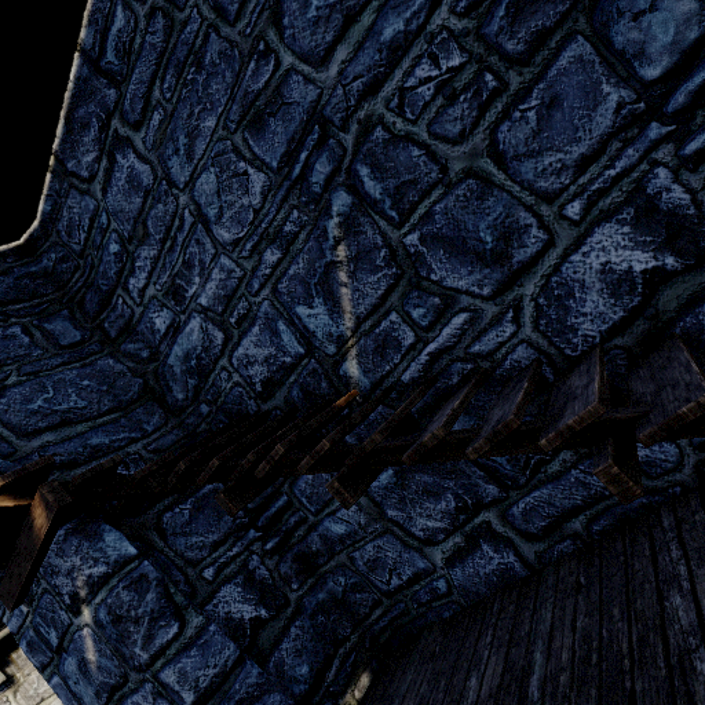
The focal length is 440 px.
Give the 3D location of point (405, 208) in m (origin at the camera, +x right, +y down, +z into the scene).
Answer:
(0.38, -1.01, 3.07)

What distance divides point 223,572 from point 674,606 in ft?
11.6

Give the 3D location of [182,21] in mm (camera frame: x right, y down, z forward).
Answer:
(-1298, -2564, 3545)

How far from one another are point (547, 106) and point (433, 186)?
80 centimetres

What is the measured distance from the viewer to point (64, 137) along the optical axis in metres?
4.59

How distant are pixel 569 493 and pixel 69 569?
379cm

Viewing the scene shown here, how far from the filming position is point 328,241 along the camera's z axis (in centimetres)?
345

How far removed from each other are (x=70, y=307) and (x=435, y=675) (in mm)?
5051

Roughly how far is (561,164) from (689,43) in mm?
767

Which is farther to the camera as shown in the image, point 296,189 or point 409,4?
point 296,189

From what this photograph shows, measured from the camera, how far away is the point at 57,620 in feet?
13.0

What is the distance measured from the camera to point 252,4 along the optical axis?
3216 millimetres

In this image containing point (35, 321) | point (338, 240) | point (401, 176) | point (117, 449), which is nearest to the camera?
point (401, 176)

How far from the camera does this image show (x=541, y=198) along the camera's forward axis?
2.63 metres

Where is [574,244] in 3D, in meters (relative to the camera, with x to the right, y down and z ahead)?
(1.37, -0.66, 2.61)

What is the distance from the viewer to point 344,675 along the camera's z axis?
161 inches

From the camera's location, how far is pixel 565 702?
7.09 ft

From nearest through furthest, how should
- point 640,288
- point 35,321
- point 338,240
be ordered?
point 640,288 < point 338,240 < point 35,321

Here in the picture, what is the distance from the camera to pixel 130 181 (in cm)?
432

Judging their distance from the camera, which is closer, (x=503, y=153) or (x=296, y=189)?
(x=503, y=153)

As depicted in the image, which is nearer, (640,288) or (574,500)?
(640,288)

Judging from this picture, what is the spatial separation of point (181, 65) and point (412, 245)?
2426 mm

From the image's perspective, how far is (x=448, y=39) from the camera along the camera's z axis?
2650 millimetres
